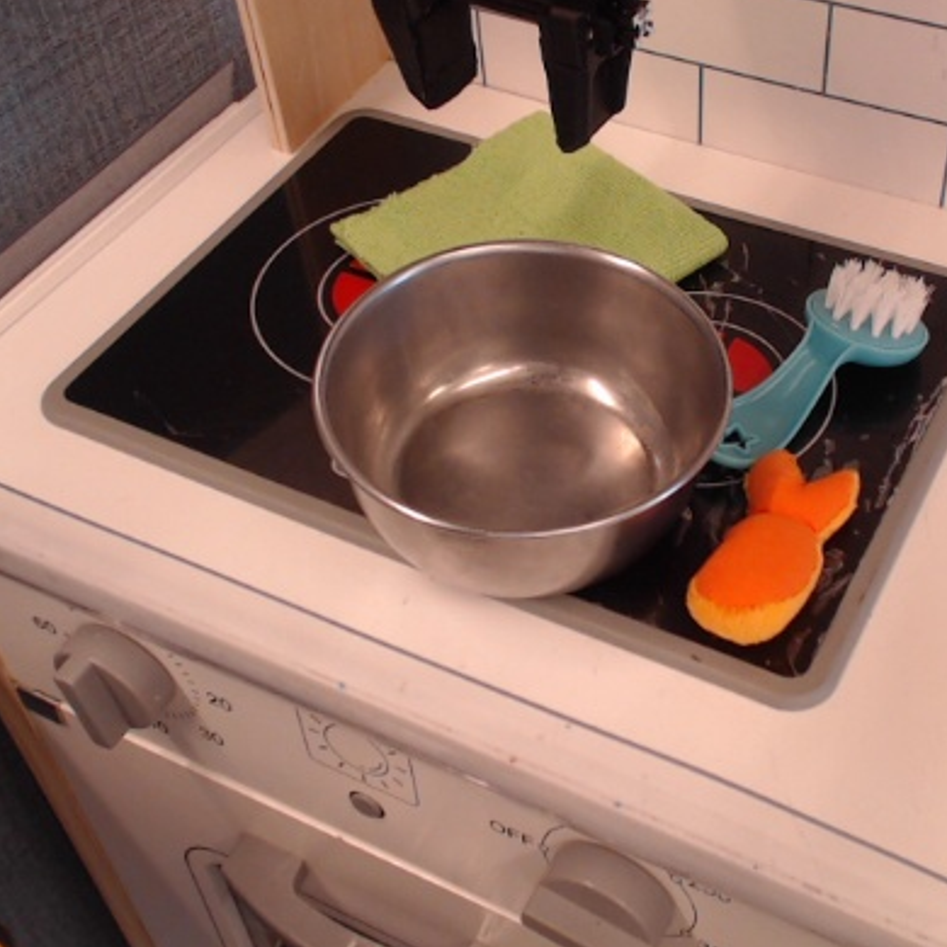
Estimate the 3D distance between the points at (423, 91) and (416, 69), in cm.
0.8
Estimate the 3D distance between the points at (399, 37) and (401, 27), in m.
0.005
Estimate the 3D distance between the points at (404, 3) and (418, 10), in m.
0.008
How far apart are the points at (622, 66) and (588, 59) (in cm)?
2.8
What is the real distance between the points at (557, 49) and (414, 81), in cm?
6.7
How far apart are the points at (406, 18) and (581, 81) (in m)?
0.06
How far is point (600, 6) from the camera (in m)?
0.41
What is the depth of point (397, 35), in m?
0.45
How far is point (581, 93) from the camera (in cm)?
42.1
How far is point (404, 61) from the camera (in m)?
0.46
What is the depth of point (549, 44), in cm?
41.4
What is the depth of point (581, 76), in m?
0.41
